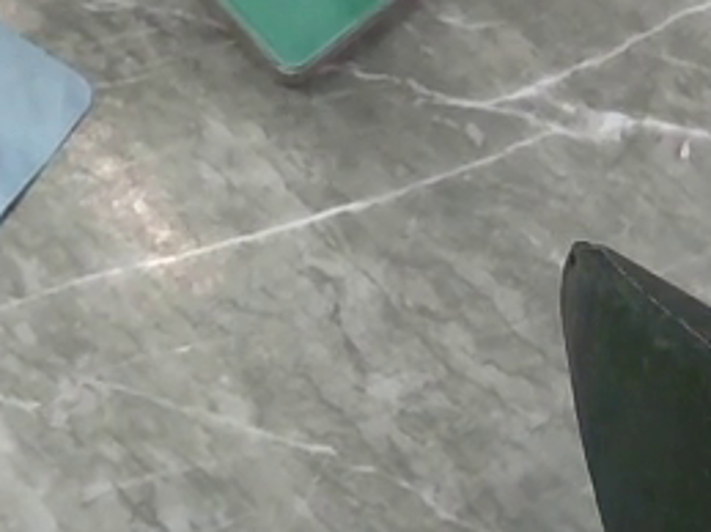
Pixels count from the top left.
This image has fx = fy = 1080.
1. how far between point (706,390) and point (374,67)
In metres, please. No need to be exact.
0.34
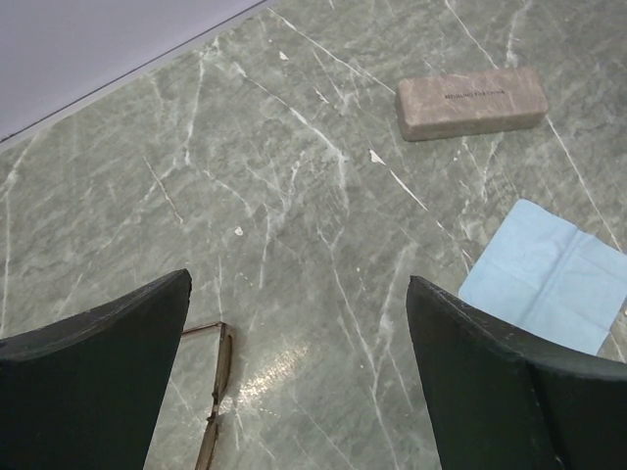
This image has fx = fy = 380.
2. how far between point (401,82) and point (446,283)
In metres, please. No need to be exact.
0.23
